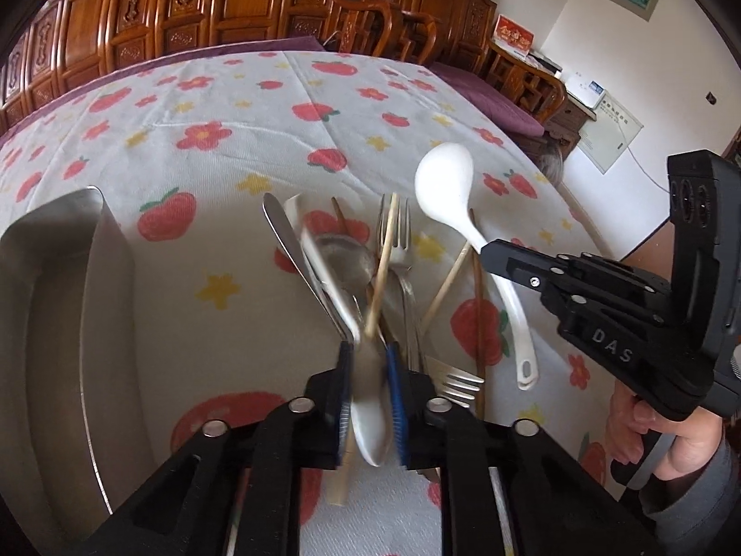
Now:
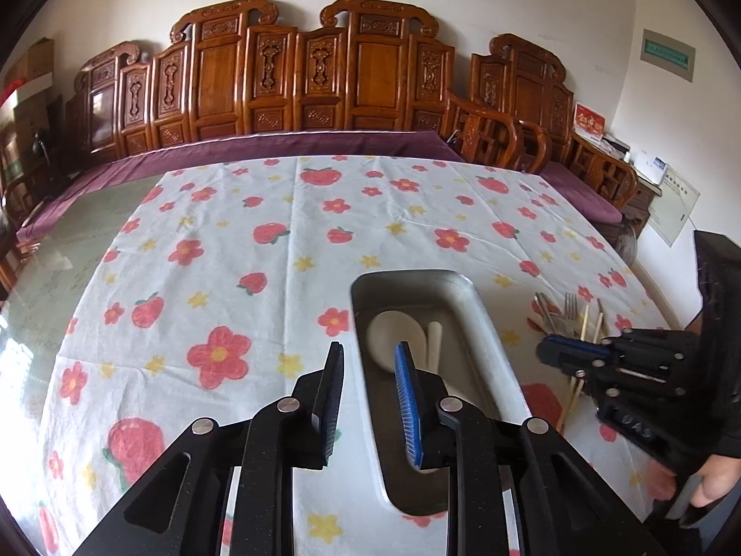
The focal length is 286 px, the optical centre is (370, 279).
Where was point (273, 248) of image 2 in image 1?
[21, 205]
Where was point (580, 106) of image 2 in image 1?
[504, 18]
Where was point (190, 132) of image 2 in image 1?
[58, 86]
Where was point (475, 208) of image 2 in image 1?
[278, 91]
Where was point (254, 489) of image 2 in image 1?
on the gripper
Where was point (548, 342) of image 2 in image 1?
moved
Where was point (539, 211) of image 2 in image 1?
[397, 93]
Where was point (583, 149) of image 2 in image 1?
[501, 59]
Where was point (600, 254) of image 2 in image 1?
[492, 150]
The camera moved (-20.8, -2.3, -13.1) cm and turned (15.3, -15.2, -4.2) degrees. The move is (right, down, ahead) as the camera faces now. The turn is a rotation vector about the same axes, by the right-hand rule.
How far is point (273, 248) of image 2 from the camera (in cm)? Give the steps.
Same point in image 1: (21, 205)
Lens distortion: too large to triangulate
Depth ≈ 35.9 cm
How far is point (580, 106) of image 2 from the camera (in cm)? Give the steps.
Same point in image 1: (504, 18)
Lens distortion: too large to triangulate
Depth ≈ 111.4 cm
